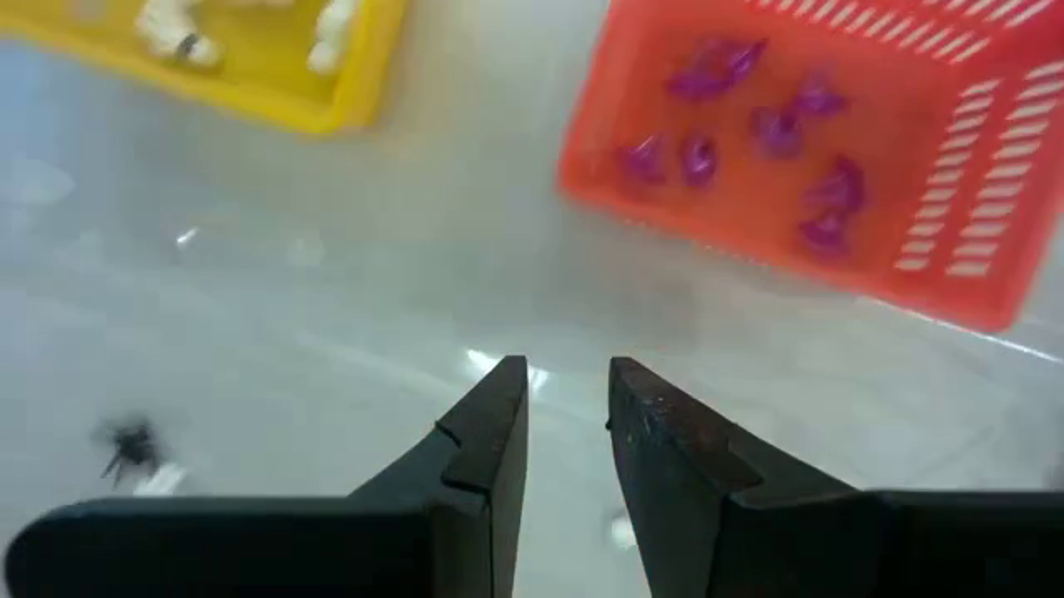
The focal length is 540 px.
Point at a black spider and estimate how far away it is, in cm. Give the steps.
Pixel: (130, 437)
Edges: (118, 424), (132, 468)
Size in pixels = √((132 − 118)² + (468 − 424)²) = 46 px
Actual size ≈ 2.2 cm
Distance from the camera = focal length × actual size ÷ size in pixels = 540 × 2.2 ÷ 46 = 25.8 cm
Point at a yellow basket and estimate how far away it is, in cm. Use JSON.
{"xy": [268, 63], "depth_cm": 23.3}
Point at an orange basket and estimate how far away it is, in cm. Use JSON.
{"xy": [943, 67], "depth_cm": 21.0}
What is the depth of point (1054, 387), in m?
0.222
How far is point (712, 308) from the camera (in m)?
0.230
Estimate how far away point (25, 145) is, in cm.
24.8
